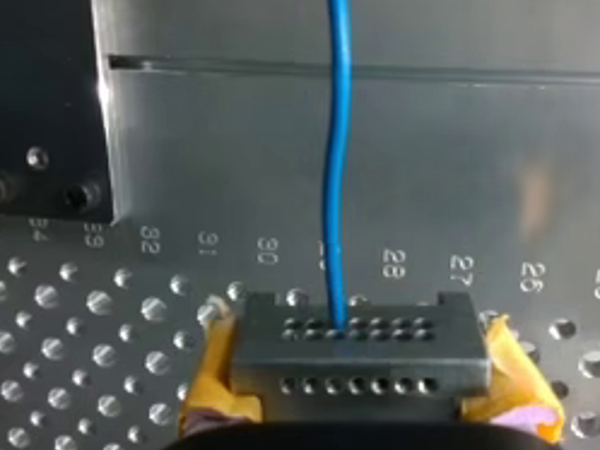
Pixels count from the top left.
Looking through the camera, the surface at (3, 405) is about 27.7 cm away.
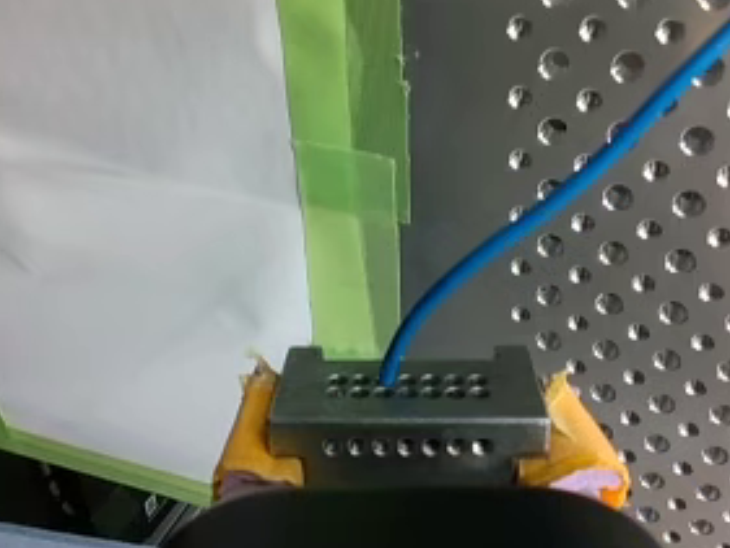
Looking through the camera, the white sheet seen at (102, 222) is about 35.7 cm away.
